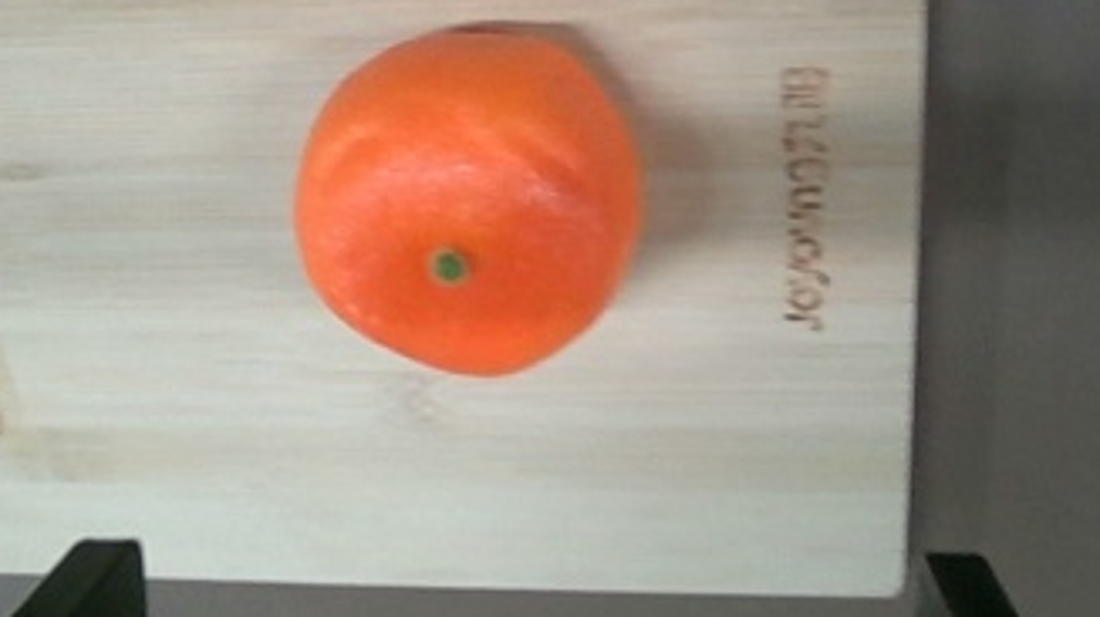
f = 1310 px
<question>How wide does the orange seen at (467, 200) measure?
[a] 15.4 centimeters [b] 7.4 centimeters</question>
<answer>b</answer>
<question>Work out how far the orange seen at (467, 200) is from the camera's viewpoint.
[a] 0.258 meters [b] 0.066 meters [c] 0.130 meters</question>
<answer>a</answer>
